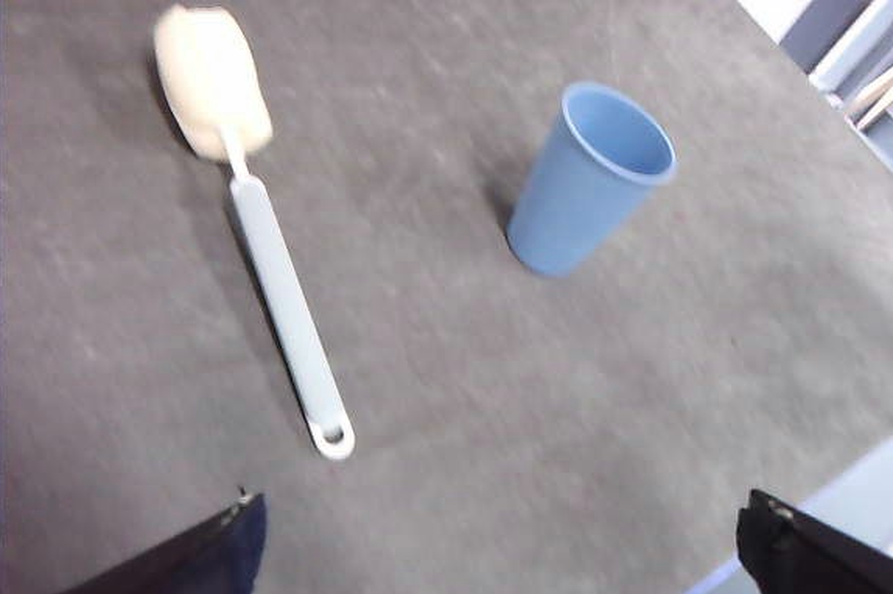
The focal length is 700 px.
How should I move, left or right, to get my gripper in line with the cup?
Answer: Right.
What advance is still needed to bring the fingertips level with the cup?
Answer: Still 13.8 inches.
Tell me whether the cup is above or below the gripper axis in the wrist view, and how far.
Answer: 0.5 inches up in the tool frame.
